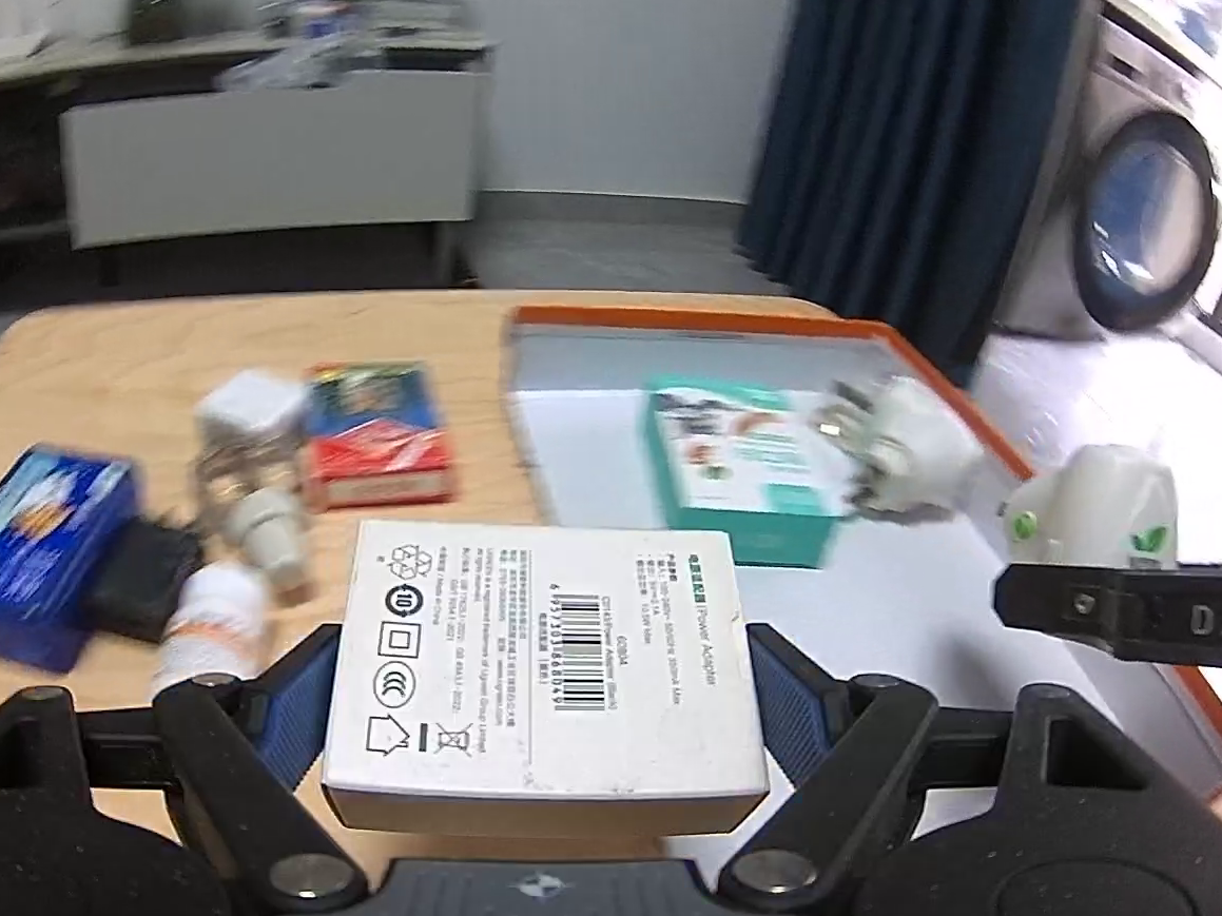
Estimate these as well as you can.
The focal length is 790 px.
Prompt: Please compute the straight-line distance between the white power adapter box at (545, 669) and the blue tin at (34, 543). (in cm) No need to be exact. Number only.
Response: 21

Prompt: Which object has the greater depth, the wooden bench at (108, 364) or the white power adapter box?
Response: wooden bench

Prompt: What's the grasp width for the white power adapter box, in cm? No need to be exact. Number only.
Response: 7

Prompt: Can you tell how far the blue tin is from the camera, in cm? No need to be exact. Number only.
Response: 23

